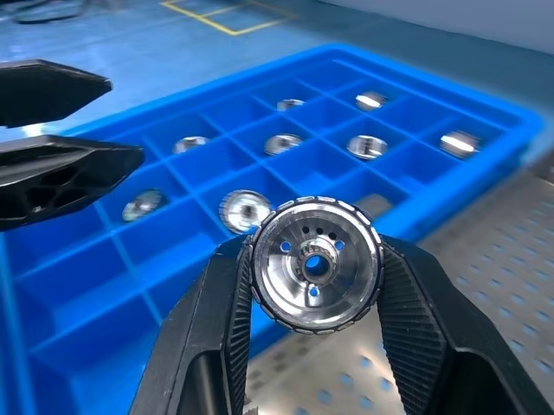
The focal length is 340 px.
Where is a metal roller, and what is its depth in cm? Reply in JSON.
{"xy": [314, 263], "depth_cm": 9.1}
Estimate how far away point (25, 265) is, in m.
0.206
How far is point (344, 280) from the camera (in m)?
0.089
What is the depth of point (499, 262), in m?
0.236
